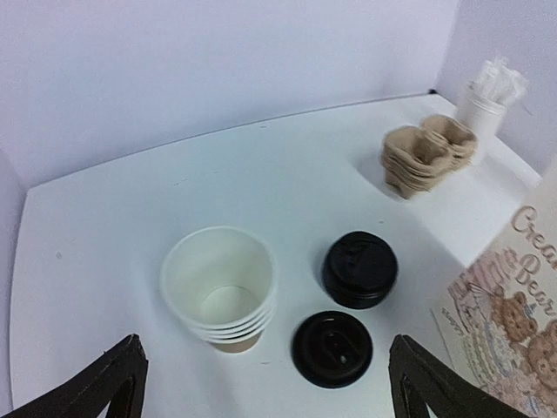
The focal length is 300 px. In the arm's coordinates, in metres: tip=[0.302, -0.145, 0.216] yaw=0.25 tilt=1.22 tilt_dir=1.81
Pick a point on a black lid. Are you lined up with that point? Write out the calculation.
Black lid: at (332, 343)
Spot straight below the gripper: (264, 409)
Error right in the image: about 0.069 m
Error up in the image: about 0.066 m
Image right, in the arm's axes = (cos(yaw), sin(yaw)) = (cos(0.25), sin(0.25)) = (0.969, 0.247)
Image up, in the arm's axes = (-sin(yaw), cos(yaw)) = (-0.247, 0.969)
Move = error right * image right + error up * image up = 0.069 * (0.969, 0.247) + 0.066 * (-0.247, 0.969) = (0.051, 0.081) m
New position = tip + move = (0.302, -0.145) + (0.051, 0.081) = (0.353, -0.064) m
Distance to move = sqrt(0.051^2 + 0.081^2) = 0.096 m
Lined up (within 0.02 m)? 0.096 >= 0.02, so no
